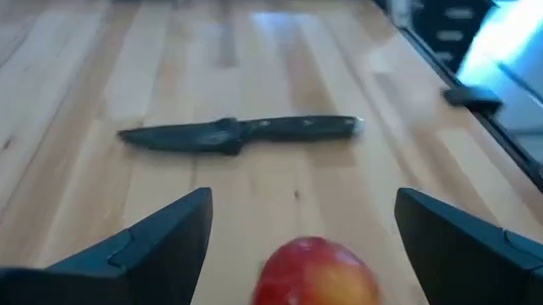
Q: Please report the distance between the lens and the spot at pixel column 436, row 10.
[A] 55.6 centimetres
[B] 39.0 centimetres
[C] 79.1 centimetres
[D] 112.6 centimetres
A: A
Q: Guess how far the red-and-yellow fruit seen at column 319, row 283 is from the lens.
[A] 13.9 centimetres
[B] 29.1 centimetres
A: A
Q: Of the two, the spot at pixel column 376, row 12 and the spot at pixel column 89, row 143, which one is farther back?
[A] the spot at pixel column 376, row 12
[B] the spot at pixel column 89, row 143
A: A
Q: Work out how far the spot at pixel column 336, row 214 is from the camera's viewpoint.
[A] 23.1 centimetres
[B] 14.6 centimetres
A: A
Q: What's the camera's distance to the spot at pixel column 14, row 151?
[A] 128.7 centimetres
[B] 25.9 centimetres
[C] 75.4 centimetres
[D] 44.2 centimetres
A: B
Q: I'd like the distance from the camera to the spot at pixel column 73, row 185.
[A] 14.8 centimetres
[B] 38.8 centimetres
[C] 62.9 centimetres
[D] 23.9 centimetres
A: D
